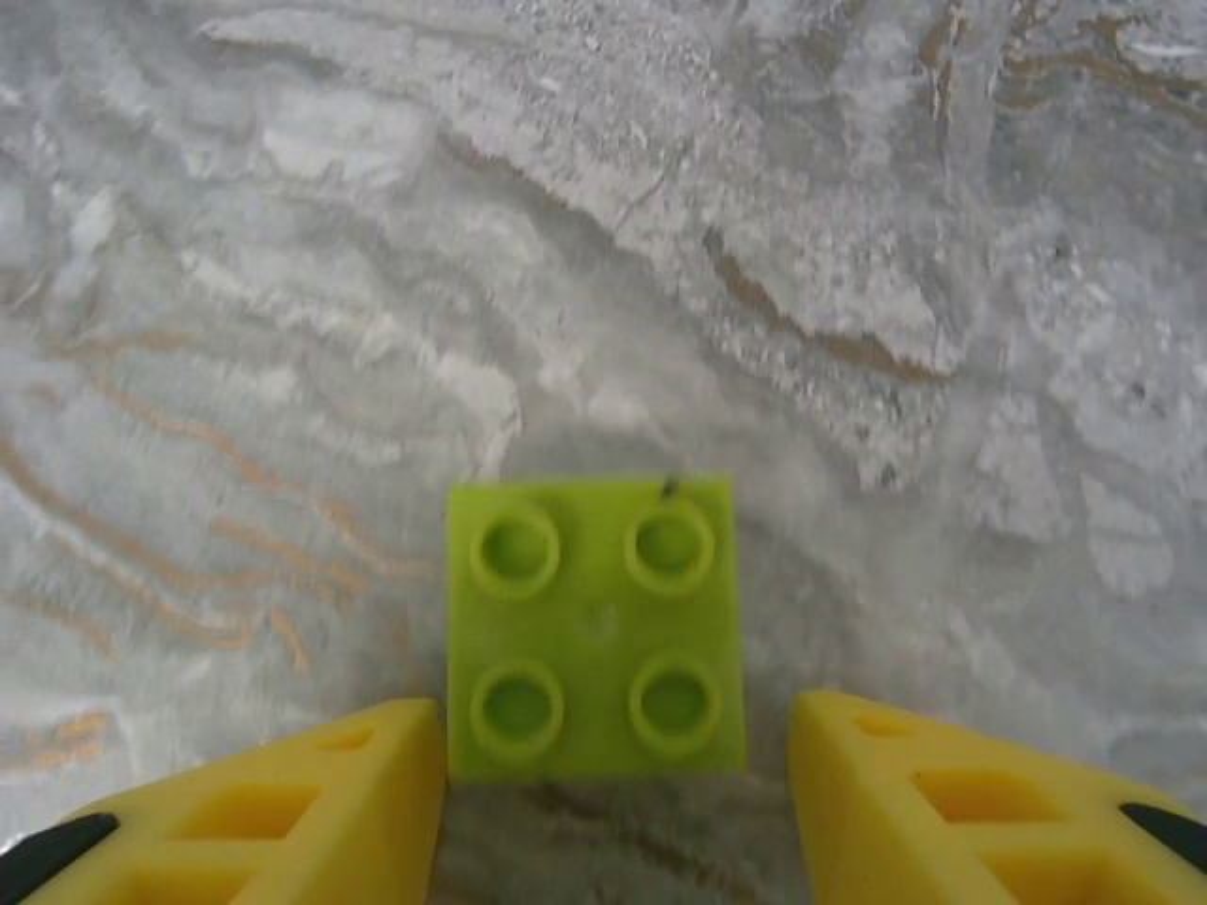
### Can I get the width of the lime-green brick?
3.1 centimetres

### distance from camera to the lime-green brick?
7.9 centimetres

